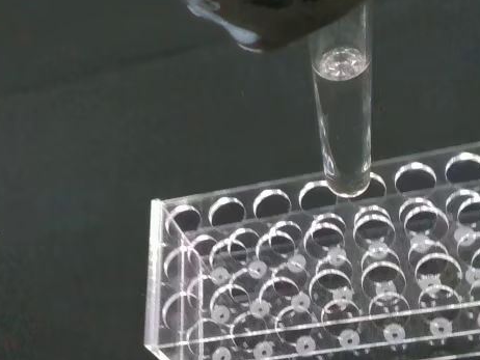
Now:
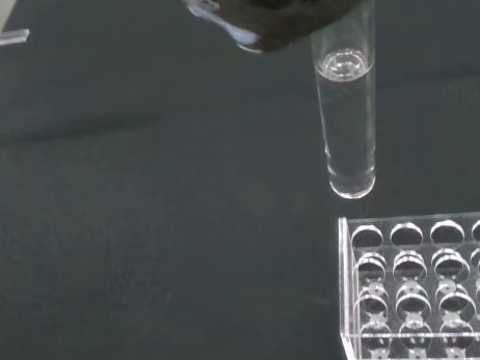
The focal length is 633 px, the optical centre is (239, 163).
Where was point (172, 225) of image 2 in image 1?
out of view
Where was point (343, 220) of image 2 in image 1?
[156, 203]
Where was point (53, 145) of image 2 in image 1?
out of view
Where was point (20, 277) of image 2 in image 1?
out of view
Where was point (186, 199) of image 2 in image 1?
[16, 193]
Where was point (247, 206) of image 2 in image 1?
[85, 194]
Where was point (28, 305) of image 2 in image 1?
out of view
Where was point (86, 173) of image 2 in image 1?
out of view
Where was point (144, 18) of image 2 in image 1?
out of view
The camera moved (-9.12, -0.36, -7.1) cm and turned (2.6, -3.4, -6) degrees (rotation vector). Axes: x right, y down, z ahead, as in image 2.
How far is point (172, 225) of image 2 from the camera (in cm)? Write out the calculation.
Same point in image 1: out of view, so can't triangulate
Depth by eye: about 52.5 cm
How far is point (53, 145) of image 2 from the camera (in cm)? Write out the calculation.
Same point in image 1: out of view, so can't triangulate
Depth by eye: about 62.0 cm
